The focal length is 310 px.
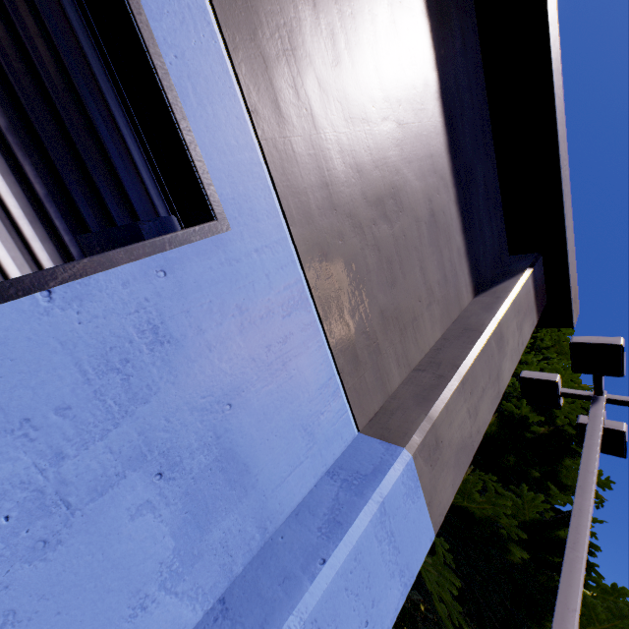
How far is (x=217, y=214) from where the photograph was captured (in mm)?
1869

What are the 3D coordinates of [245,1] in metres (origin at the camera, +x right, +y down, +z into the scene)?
(-0.44, -2.00, 2.01)

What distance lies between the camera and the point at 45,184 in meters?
1.59

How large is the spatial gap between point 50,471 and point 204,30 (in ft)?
7.93

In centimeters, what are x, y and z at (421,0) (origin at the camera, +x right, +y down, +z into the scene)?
(122, -360, 360)

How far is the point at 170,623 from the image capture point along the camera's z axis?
168 cm

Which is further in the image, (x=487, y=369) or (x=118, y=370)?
(x=487, y=369)

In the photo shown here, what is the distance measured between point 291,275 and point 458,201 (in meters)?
3.21

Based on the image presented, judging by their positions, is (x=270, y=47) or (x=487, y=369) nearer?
(x=270, y=47)

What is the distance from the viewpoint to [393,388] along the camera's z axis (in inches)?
125

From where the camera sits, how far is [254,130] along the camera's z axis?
2064 mm

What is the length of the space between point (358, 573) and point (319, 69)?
3.60 meters

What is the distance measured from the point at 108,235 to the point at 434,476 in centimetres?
300

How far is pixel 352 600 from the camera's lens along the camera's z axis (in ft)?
6.37

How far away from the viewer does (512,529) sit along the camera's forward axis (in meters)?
4.08

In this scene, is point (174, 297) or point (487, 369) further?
point (487, 369)

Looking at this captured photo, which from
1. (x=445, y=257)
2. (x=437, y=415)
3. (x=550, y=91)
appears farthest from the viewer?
(x=550, y=91)

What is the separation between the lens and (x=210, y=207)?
1.85m

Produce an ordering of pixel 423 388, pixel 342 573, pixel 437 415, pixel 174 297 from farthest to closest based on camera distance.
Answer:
pixel 423 388 → pixel 437 415 → pixel 342 573 → pixel 174 297

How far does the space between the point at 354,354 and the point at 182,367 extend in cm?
148

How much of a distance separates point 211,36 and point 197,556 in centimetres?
301

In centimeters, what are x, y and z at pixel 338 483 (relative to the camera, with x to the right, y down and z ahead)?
(18, 126, 236)

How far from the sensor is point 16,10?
1.52m
